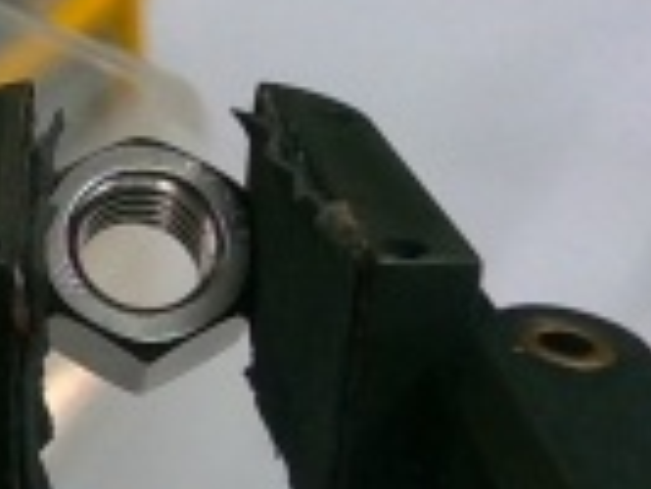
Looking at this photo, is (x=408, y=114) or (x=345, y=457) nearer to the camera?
(x=345, y=457)

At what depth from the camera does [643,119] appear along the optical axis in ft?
1.70

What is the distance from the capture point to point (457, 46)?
0.55 meters

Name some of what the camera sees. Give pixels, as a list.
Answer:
- silver hex nut (139, 354)

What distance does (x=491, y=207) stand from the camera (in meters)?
0.47

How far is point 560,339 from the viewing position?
8.1 centimetres

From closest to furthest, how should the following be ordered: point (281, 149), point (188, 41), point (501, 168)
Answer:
point (281, 149), point (501, 168), point (188, 41)

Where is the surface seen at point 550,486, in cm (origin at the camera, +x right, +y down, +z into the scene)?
(1.2, 1.4, 6.8)

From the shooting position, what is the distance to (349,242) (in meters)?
0.08

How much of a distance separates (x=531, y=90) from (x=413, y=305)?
461 millimetres

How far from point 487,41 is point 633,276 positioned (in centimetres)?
15.5

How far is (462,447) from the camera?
0.08m

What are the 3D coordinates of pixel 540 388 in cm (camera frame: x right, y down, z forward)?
(1.3, 0.9, 7.4)

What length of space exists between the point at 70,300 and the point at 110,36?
0.30 meters

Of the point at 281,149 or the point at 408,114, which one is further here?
the point at 408,114

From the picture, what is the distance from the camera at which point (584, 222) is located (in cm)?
46.7

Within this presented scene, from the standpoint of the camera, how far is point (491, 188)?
47.6cm
